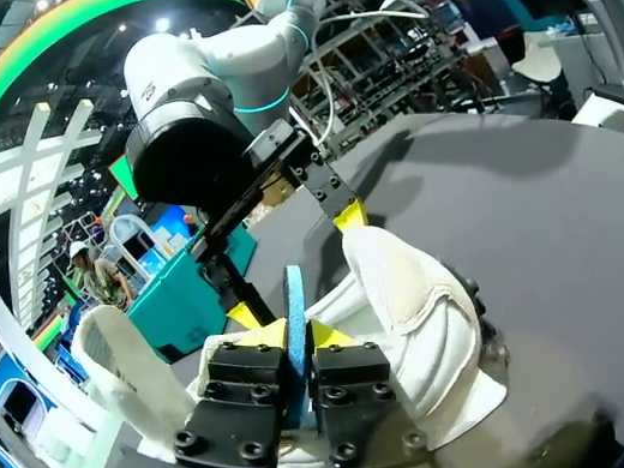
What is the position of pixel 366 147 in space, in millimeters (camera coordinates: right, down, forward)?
(172, -273, 754)

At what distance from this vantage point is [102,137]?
4712 mm

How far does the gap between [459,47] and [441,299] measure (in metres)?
3.059

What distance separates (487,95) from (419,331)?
3089mm

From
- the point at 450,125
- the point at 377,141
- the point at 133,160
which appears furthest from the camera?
the point at 377,141

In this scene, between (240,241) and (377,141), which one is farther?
(377,141)

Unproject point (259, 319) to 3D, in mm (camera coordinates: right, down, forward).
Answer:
(-37, 62, 173)

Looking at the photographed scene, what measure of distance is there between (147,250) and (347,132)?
580.7 centimetres

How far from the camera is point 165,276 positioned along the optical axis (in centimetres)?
36.2

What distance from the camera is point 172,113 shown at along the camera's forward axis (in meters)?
0.120

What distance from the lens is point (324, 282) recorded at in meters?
0.327

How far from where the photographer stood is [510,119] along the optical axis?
275 millimetres

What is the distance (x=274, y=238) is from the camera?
646 mm

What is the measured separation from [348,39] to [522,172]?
2274 mm

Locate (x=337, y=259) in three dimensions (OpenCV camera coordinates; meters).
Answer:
(0.035, 0.036, 0.349)

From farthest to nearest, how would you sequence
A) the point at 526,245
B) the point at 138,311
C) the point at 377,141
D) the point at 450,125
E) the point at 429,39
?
the point at 429,39, the point at 377,141, the point at 450,125, the point at 138,311, the point at 526,245

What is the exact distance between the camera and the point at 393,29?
1.828 metres

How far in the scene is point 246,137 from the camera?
17.7cm

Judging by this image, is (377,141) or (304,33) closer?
(304,33)

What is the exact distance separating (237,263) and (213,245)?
0.393 meters

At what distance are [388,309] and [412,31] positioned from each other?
3014mm

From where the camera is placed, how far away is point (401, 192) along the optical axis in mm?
369

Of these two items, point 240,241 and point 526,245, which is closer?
point 526,245
